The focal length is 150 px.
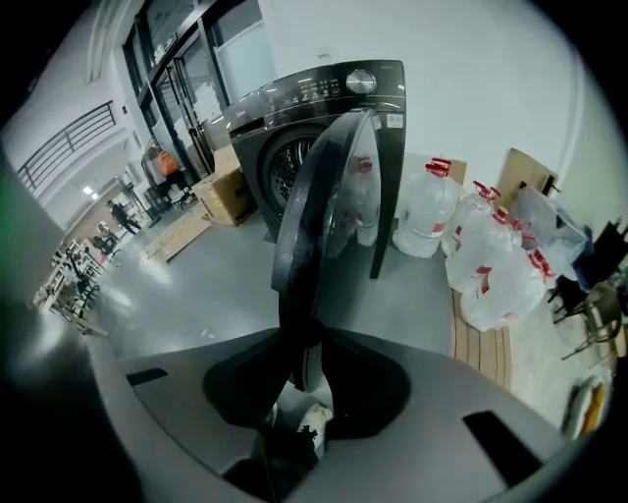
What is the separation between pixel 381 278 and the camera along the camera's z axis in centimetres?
69.7

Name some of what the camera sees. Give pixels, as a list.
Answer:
- black washing machine (333, 87)

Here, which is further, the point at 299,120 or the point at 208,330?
the point at 208,330

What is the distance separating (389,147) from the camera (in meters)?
0.28

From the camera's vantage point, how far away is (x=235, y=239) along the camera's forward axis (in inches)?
45.46

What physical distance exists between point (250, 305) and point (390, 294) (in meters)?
0.70

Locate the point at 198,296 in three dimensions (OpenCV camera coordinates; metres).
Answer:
(-0.734, 0.271, 0.816)

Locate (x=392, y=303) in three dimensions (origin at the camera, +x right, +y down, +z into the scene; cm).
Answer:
(37.5, 22.0, 60.8)

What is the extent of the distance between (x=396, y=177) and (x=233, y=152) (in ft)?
4.88

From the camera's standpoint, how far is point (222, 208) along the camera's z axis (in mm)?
1147

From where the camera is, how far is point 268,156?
1.423 ft

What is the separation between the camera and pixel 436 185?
48.8 centimetres

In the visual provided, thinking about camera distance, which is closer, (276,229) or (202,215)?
(276,229)

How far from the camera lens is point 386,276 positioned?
2.292 ft

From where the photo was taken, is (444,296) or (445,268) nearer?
(444,296)

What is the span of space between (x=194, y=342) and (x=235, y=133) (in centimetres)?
99.3

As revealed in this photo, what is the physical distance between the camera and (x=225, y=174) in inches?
41.47

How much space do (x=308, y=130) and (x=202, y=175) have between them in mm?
2877
